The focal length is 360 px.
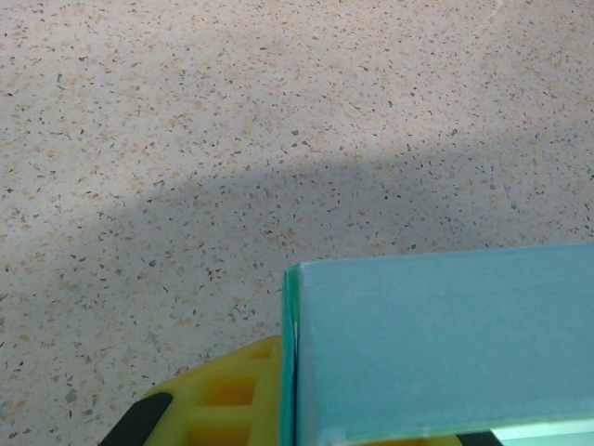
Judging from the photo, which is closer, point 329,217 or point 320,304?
point 320,304

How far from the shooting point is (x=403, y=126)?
0.773 feet

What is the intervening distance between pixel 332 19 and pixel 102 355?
259 mm

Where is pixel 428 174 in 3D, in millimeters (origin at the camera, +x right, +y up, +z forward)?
(82, 30, 224)

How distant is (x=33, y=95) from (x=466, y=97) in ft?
0.900

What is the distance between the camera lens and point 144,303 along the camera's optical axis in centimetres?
16.7

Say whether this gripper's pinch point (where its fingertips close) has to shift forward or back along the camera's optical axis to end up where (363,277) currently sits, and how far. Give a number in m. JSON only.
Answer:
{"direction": "back", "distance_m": 0.022}

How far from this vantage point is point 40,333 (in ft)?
0.509

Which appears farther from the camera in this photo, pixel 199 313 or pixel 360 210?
pixel 360 210

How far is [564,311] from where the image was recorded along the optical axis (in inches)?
2.47

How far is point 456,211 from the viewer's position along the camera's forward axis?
8.53 inches

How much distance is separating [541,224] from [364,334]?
0.712 ft

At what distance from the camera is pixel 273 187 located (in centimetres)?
20.2

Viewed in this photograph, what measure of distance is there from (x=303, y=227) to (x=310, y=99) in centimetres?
8.8

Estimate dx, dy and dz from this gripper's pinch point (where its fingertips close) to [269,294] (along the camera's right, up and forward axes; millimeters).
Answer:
(-15, -1, 86)

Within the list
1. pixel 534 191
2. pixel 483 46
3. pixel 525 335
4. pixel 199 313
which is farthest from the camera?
pixel 483 46

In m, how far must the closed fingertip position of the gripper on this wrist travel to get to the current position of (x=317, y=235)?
0.106

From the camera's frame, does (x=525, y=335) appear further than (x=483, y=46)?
No

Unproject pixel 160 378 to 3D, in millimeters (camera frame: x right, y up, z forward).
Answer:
(-60, -68, 156)

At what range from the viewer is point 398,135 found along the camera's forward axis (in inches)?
9.14

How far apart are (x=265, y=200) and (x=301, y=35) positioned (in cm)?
13.2

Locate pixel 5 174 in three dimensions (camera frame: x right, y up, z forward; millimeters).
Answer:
(-146, 24, 179)

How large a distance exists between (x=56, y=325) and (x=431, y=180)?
0.212 meters

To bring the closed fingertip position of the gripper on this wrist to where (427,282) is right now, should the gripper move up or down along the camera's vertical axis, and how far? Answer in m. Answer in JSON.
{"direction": "up", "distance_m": 0.023}

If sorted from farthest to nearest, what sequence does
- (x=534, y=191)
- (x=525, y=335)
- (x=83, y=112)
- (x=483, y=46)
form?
(x=483, y=46)
(x=534, y=191)
(x=83, y=112)
(x=525, y=335)

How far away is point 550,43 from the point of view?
298mm

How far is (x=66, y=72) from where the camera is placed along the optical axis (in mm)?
208
